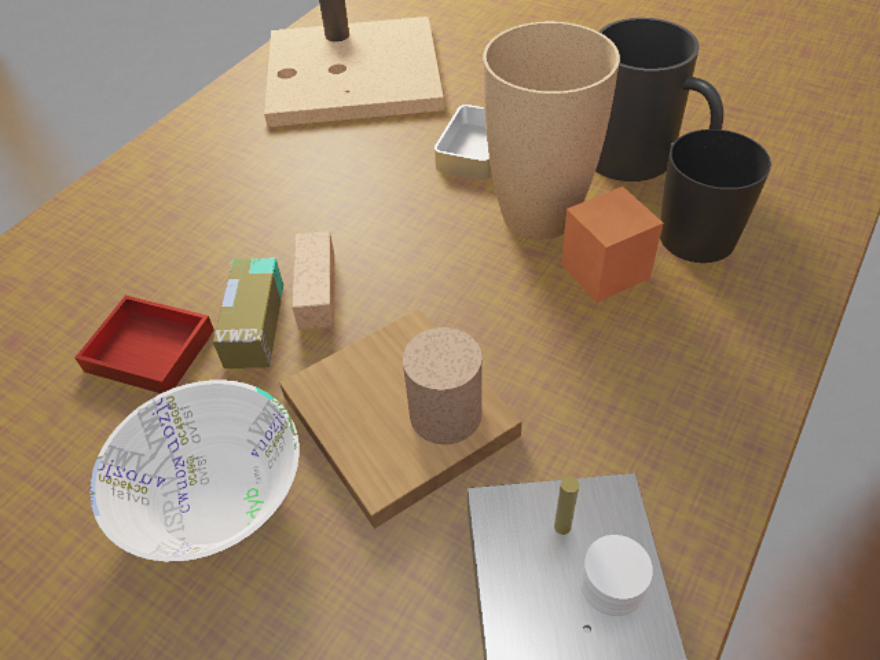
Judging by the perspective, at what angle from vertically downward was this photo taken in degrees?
41
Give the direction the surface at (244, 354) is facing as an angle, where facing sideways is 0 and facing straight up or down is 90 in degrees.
0
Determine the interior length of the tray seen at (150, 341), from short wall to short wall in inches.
2.6
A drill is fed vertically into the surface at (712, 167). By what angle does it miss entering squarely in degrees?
86
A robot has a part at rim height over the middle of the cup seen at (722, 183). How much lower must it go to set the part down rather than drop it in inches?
2.8
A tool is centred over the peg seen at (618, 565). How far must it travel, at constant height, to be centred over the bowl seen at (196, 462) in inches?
9.6
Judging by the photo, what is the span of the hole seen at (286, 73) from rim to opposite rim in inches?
0.8
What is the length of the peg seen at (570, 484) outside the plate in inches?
1.8
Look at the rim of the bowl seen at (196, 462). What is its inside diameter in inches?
4.5
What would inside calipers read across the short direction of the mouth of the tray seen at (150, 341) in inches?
2.2
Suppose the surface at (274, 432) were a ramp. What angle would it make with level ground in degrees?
57
